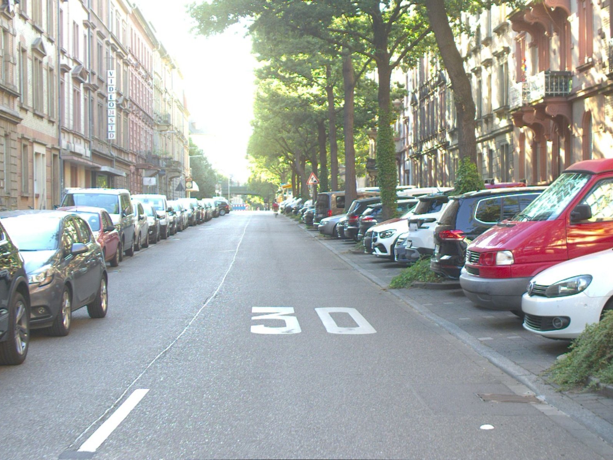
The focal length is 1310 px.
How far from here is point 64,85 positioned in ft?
193

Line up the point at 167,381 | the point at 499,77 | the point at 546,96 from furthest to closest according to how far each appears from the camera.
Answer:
the point at 499,77, the point at 546,96, the point at 167,381

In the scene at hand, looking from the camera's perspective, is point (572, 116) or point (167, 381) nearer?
point (167, 381)

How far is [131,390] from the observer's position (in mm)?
11038

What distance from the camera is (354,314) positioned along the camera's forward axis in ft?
60.0

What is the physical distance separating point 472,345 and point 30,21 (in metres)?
39.3

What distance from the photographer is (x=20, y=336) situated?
12.4 metres

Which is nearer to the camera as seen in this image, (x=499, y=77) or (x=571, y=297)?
(x=571, y=297)

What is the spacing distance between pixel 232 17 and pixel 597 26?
1377 cm

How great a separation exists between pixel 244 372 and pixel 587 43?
33.8m

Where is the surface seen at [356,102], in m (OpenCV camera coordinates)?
(2.42, -6.10, 63.39)

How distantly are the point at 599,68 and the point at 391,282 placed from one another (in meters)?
19.6

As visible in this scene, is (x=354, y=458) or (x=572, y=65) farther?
(x=572, y=65)

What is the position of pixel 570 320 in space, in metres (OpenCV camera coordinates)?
(2.52, 0.85, 12.56)

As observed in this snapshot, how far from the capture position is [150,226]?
138 feet

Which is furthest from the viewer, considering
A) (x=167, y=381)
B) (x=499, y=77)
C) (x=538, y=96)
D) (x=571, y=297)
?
(x=499, y=77)

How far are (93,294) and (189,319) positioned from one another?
1.62m

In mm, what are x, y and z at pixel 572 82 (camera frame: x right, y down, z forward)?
(8997, -4954, 44447)

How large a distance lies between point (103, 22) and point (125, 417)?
6504cm

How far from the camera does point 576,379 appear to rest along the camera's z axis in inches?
423

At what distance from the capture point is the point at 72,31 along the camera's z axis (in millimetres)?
61972

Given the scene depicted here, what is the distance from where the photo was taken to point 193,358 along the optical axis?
1325 cm

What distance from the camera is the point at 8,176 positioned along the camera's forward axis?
149ft
